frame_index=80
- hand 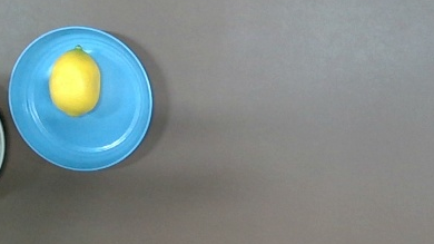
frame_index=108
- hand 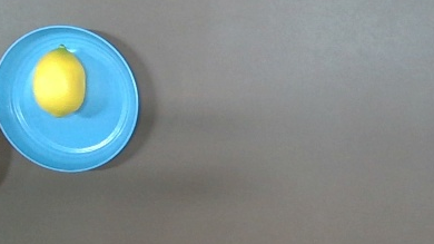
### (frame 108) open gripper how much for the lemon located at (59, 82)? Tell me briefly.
For the lemon located at (59, 82), the width is 67 millimetres.

